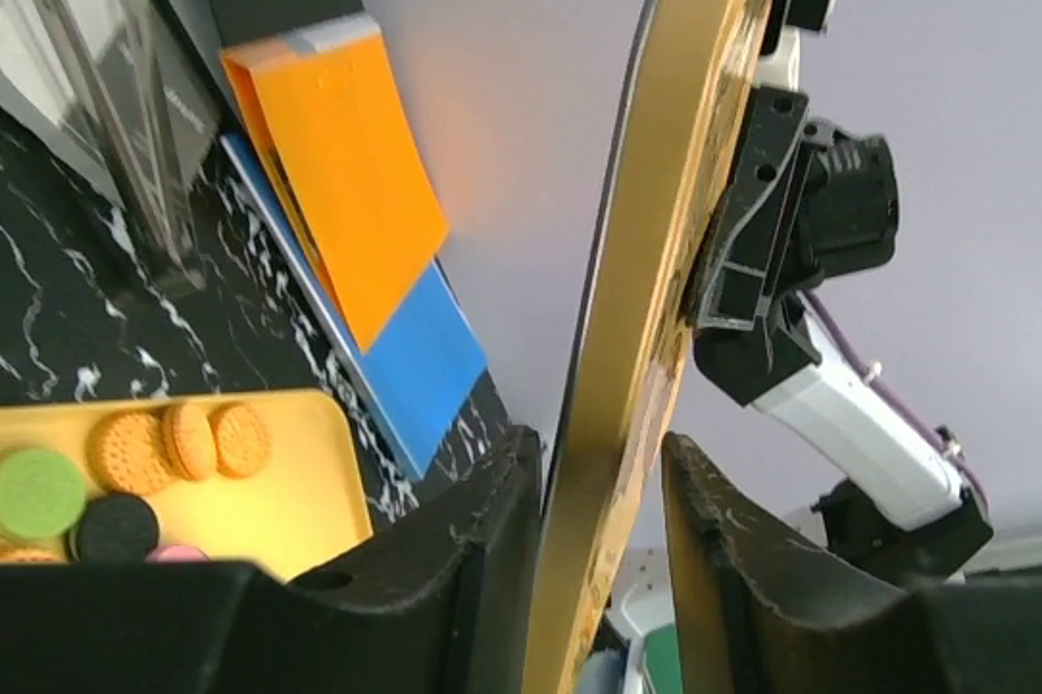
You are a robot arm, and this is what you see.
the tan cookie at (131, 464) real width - 3.7 centimeters
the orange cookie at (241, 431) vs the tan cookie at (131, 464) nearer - the tan cookie
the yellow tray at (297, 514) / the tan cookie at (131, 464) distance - 13.7 centimeters
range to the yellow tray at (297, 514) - 52.4 centimeters
